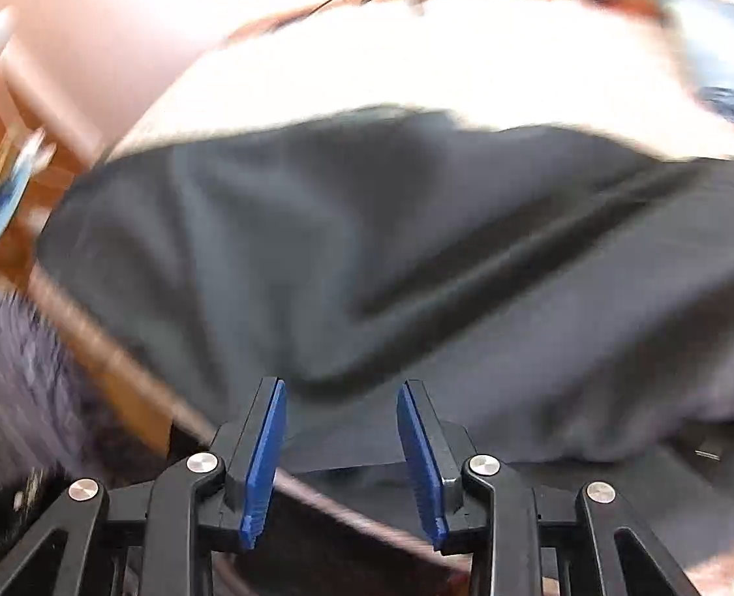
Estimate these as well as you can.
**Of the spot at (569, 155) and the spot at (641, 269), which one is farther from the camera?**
The spot at (569, 155)

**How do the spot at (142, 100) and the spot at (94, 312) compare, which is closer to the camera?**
The spot at (94, 312)

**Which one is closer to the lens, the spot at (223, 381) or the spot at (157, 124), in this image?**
The spot at (223, 381)

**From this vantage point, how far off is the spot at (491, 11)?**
37.3 cm

